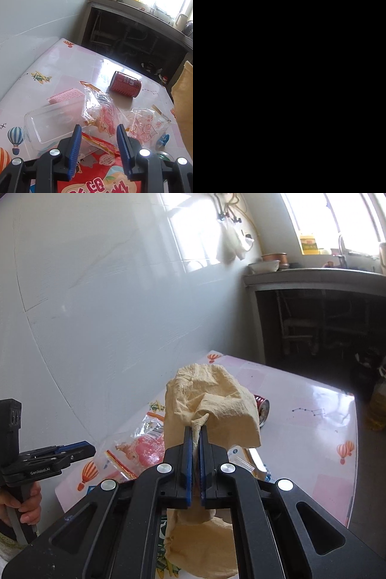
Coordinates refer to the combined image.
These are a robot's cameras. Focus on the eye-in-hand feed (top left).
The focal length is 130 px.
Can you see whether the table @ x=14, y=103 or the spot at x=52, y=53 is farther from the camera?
That's the spot at x=52, y=53.
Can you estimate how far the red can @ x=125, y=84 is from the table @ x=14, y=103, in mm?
Close to 315 mm.
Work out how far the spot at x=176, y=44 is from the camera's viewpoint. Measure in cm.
About 122.2 cm from the camera.
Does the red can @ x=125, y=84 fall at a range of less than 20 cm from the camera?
no
